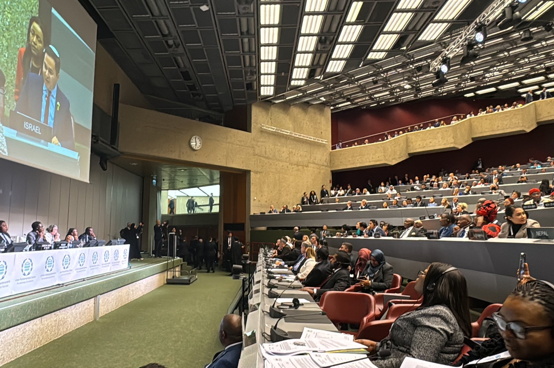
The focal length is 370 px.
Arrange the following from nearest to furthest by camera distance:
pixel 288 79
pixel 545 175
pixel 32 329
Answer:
pixel 32 329 → pixel 545 175 → pixel 288 79

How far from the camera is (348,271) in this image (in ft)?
14.6

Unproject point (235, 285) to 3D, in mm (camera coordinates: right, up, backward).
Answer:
(-1087, -2638, -9664)

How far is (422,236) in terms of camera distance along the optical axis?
5371mm

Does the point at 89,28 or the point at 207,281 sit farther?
the point at 207,281

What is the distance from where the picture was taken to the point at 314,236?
25.8 ft

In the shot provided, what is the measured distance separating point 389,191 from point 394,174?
17.6ft

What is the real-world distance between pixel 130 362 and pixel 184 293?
4570 millimetres

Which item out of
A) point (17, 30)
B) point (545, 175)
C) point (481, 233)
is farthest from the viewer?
point (545, 175)

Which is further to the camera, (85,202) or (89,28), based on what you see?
(85,202)

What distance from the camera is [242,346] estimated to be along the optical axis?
5.76 feet

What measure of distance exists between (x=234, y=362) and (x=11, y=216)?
8.09 m

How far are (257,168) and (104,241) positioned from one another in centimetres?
909

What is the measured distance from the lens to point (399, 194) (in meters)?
13.3

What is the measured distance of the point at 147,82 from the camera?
1329cm

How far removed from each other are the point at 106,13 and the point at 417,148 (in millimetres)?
13303

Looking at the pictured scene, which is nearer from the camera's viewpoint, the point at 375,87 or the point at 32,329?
the point at 32,329

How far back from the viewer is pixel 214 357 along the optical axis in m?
2.03

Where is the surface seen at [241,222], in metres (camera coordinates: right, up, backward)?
(-1.48, -1.61, -15.45)

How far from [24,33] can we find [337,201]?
11875 mm

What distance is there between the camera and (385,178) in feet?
62.4

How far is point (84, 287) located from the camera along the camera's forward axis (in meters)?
5.27

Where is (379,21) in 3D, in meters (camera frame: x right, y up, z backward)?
(2.59, 4.12, -9.39)
